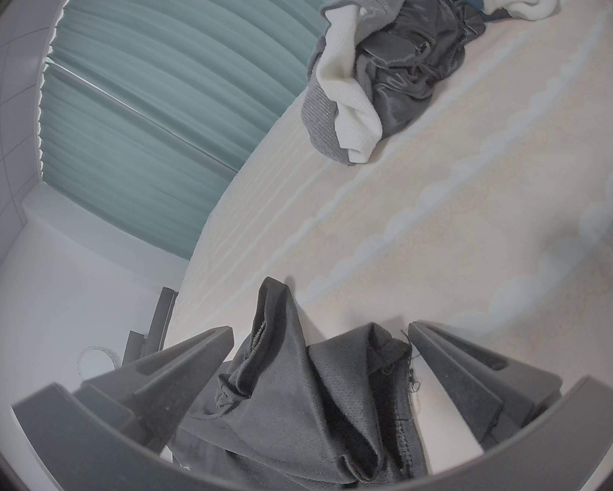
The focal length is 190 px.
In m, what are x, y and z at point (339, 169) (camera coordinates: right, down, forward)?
(0.039, -0.089, 0.213)

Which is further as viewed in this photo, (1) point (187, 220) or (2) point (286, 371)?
(1) point (187, 220)

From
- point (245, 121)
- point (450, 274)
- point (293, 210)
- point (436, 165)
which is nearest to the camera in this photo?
point (450, 274)

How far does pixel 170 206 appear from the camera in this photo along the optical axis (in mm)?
1741

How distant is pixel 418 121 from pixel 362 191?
89mm

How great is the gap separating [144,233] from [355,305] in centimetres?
275.0

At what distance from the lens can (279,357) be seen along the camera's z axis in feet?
0.497

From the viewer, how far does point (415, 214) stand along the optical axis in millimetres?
117

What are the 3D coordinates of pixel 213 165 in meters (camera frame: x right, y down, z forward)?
(-0.806, -0.673, 1.475)

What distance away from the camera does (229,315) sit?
293 mm

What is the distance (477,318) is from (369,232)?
93 millimetres

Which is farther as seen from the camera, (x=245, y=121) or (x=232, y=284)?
(x=245, y=121)

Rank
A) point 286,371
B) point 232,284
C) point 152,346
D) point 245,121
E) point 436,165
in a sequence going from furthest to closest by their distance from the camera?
point 152,346 → point 245,121 → point 232,284 → point 286,371 → point 436,165

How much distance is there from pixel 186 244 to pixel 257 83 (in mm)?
1976

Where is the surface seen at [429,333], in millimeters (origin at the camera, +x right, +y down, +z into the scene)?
(54, 40, 73)

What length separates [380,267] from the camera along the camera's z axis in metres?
0.123

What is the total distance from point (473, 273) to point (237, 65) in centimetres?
157.7

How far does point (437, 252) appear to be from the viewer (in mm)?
96

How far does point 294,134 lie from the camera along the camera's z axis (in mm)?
464

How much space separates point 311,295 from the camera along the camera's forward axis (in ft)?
0.543

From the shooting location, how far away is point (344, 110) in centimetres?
16.0

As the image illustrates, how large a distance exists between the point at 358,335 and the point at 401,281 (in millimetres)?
41

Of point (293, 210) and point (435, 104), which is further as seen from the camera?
point (293, 210)
